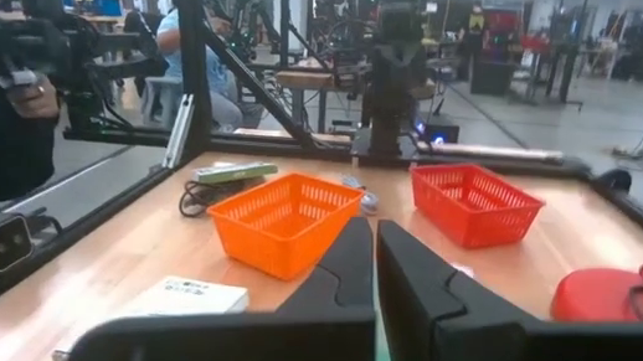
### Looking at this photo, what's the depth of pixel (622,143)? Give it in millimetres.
The distance from the camera to pixel (622,143) comes out to 3572mm.

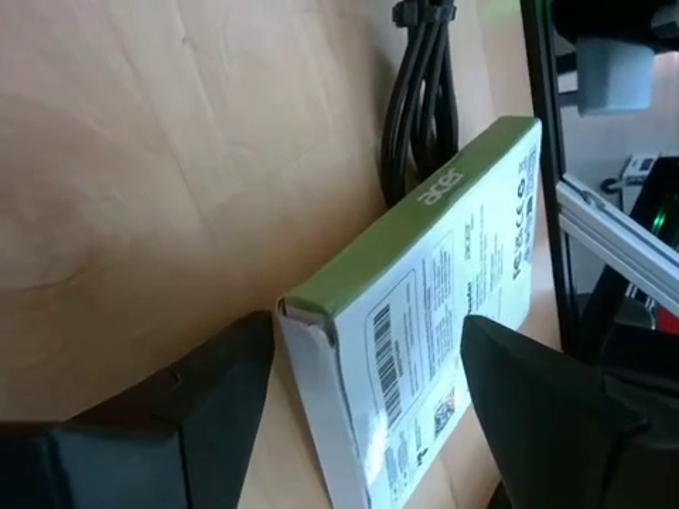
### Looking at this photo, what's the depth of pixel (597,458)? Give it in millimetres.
The distance from the camera to pixel (597,458) comes out to 62mm.

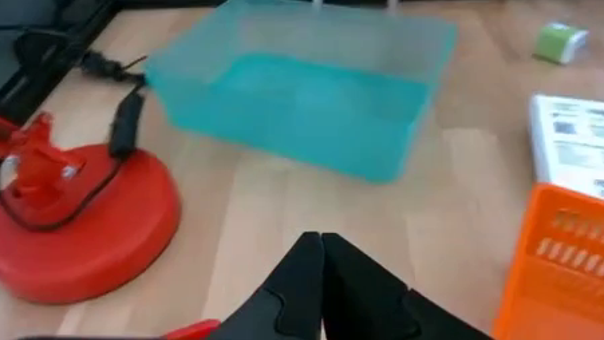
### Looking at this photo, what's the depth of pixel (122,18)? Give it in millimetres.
The distance from the camera to pixel (122,18) comes out to 632mm.

